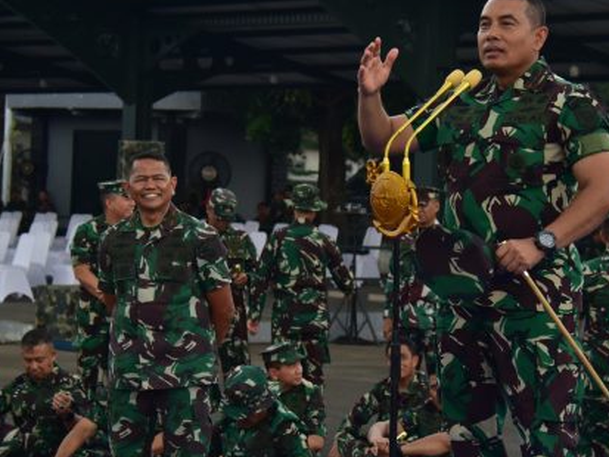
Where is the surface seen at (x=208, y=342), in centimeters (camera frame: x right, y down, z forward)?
(-45, 54, 773)

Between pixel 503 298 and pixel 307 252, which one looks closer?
pixel 503 298

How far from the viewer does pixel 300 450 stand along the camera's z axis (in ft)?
29.3

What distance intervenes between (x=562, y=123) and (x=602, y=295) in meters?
4.37

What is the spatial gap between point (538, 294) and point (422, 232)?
0.41 meters

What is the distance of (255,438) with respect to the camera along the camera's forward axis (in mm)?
8982

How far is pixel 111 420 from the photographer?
25.3 ft

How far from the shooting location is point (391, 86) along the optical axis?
31513 mm

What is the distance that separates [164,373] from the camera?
7588 millimetres

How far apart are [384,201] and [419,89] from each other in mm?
14094

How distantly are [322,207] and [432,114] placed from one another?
7.29 metres

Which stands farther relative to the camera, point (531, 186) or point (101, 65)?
point (101, 65)

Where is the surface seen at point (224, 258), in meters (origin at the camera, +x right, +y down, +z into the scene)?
(-0.38, 0.14, 7.84)

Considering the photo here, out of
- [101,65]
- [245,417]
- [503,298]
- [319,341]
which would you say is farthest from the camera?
[101,65]

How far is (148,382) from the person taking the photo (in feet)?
24.8

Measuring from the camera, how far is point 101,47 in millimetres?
22850

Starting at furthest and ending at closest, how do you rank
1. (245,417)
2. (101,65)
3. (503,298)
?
1. (101,65)
2. (245,417)
3. (503,298)

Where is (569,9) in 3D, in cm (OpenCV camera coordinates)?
(313, -258, 1930)

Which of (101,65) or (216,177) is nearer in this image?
(101,65)

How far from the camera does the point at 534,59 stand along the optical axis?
16.7ft

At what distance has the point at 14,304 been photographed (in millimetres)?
23157

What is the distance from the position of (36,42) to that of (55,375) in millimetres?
18472

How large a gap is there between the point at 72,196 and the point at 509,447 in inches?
1225
